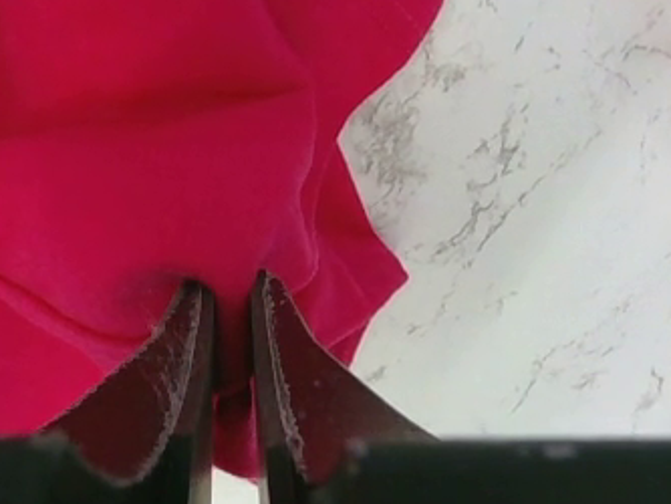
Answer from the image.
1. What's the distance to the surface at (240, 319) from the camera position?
I'd estimate 14.3 centimetres.
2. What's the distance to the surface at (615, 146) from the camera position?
I'd estimate 28.1 centimetres.
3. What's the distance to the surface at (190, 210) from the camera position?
I'd estimate 15.4 centimetres.
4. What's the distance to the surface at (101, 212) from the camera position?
I'd estimate 15.5 centimetres.
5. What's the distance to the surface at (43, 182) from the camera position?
I'd estimate 15.9 centimetres.
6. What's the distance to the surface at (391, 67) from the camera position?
I'd estimate 21.8 centimetres.
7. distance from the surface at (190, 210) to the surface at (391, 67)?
That's roughly 8.9 centimetres.
